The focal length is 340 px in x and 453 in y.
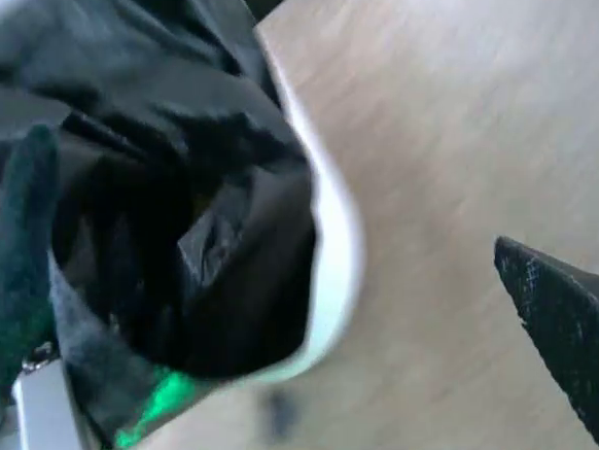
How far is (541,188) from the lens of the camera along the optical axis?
0.301 m

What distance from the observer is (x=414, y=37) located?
417 millimetres

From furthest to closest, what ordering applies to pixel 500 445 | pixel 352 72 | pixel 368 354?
1. pixel 352 72
2. pixel 368 354
3. pixel 500 445

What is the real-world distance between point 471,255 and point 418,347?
0.278 feet

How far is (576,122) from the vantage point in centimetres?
30.1

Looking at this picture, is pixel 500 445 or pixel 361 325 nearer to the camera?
pixel 500 445

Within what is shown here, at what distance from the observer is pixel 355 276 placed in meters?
0.368

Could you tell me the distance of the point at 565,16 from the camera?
0.329m

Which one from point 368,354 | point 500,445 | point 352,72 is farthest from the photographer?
point 352,72

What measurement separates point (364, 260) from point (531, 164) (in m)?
0.177

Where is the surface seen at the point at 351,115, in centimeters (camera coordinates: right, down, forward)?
(6.8, -10.7, 43.4)

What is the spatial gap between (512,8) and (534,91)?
8.5 cm

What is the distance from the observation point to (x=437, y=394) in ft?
0.978

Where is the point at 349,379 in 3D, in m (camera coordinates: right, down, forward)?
(0.052, 0.121, 0.342)

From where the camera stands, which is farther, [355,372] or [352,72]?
[352,72]

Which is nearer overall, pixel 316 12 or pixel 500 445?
pixel 500 445

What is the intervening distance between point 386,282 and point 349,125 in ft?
0.547

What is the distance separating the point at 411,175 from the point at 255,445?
0.942 feet

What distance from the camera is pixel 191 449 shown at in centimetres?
40.4

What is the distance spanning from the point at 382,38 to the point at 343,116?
9.6cm

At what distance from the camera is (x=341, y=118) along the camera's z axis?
44.2cm

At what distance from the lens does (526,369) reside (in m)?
0.270

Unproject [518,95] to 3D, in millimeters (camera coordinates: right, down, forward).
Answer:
(225, -100, 334)
